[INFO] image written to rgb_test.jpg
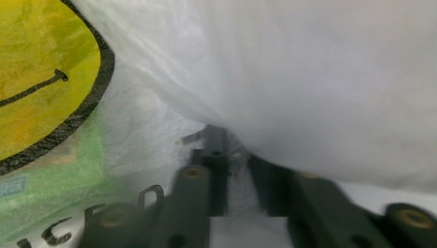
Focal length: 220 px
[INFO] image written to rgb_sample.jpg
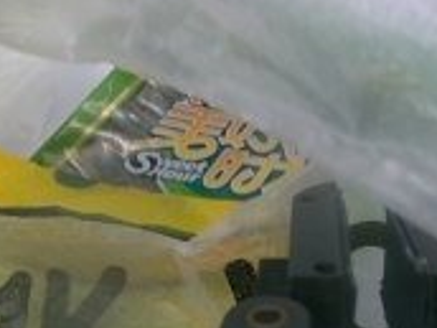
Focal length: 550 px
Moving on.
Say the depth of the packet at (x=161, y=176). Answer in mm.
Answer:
169
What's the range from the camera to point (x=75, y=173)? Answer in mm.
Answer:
170
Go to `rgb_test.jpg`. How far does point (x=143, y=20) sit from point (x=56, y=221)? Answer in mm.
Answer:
143
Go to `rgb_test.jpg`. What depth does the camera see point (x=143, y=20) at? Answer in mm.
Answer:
170
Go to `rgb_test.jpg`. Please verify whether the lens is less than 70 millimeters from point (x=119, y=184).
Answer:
nope
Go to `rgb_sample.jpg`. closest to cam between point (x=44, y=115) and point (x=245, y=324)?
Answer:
point (x=245, y=324)
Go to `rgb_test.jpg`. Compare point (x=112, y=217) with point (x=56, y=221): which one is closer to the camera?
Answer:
point (x=112, y=217)
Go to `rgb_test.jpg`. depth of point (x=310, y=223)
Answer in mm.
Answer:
62
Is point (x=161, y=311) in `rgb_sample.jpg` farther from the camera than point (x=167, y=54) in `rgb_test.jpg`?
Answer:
nope
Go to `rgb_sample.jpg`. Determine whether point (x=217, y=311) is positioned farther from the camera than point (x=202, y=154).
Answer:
nope
